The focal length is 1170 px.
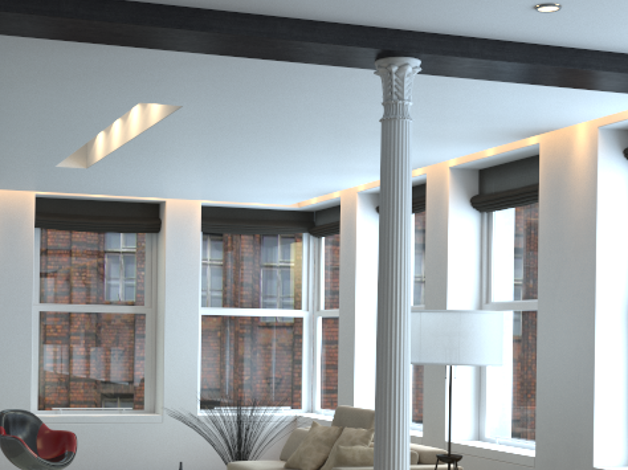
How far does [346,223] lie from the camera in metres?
12.1

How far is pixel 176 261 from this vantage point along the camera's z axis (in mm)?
12691

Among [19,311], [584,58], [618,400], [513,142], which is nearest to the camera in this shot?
[584,58]

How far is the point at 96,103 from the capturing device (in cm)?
749

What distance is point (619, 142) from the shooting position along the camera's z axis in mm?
8377

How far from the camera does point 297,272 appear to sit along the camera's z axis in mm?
13617

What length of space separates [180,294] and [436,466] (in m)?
5.19

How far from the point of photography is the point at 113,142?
30.8 feet

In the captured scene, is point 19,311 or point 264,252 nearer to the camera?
point 19,311

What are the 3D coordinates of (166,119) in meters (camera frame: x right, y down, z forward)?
(-1.01, -0.78, 8.02)

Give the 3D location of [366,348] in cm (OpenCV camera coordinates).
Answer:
(52, 114, 1180)

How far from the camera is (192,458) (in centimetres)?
1258

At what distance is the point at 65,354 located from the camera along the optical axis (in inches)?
491

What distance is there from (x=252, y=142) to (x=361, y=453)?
2.46 m

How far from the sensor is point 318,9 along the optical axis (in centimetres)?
540

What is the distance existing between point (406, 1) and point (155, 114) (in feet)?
10.7

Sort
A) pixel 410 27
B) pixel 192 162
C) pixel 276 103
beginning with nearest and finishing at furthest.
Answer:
pixel 410 27 < pixel 276 103 < pixel 192 162

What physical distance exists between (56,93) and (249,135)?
1.85 meters

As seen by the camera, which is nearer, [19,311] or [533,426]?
[533,426]

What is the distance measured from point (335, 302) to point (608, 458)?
17.6ft

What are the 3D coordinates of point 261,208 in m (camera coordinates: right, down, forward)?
(-0.60, -0.30, 13.37)

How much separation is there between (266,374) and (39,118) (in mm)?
6012

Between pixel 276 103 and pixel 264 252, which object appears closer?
pixel 276 103
